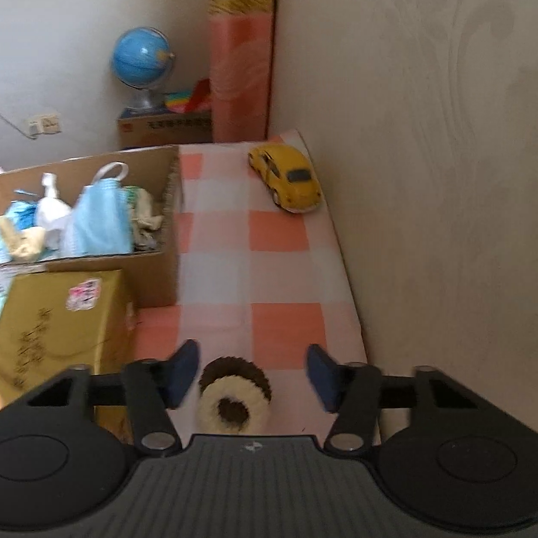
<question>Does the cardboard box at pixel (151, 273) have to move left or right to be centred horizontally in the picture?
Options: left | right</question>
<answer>right</answer>
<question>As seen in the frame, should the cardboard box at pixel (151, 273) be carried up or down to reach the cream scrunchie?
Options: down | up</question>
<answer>down</answer>
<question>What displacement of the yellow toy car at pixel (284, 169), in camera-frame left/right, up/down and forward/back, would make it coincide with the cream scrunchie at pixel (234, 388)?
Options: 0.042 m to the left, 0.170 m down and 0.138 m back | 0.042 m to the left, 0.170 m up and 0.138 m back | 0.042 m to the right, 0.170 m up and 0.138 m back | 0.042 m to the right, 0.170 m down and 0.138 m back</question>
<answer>0.042 m to the left, 0.170 m down and 0.138 m back</answer>
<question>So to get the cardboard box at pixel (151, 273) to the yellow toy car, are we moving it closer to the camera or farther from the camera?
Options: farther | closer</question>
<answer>farther</answer>
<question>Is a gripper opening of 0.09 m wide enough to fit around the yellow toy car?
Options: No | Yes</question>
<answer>Yes</answer>
